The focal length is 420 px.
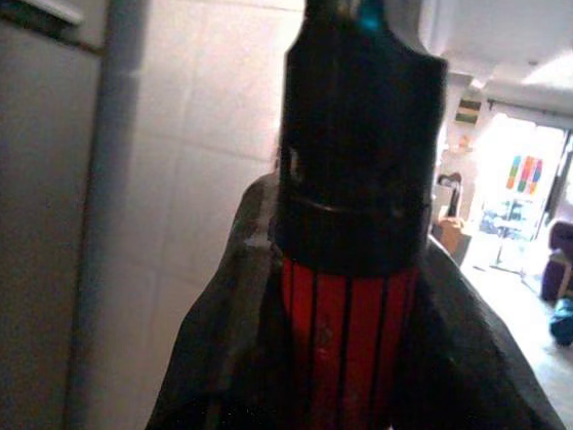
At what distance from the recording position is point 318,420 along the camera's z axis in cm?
6.6

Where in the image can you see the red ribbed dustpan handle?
(348, 344)

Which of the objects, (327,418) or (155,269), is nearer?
(327,418)

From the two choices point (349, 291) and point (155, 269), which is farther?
point (155, 269)

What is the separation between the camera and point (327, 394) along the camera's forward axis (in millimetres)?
64

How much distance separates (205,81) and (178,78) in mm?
49

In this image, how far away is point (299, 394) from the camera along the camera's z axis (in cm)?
6.6

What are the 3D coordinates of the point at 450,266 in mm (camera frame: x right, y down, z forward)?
(27, 8, 68)

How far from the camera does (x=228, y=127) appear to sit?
626 mm

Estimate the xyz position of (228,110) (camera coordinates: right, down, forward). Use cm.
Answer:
(-8.6, -15.5, 62.4)

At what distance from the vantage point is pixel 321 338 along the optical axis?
61 millimetres

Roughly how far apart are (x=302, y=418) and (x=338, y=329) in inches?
0.72

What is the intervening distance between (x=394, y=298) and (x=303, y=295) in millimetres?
13

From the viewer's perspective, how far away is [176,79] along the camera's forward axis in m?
0.653

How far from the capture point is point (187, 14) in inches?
24.92

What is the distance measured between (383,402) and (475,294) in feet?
0.072

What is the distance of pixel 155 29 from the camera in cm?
65.7
